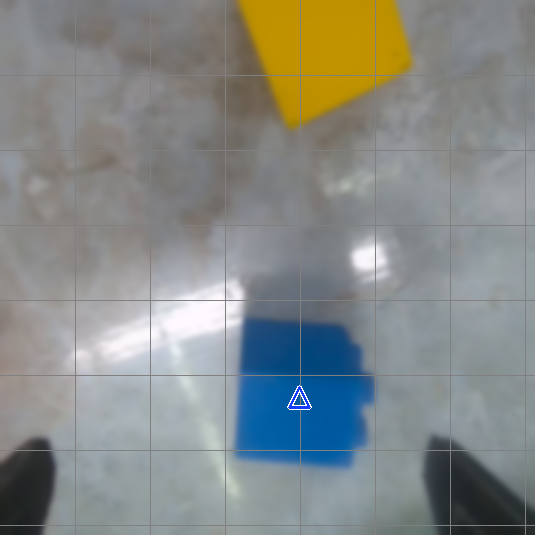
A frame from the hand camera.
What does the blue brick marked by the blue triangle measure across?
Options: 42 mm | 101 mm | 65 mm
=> 42 mm
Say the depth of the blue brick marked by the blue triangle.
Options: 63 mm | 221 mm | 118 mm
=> 118 mm
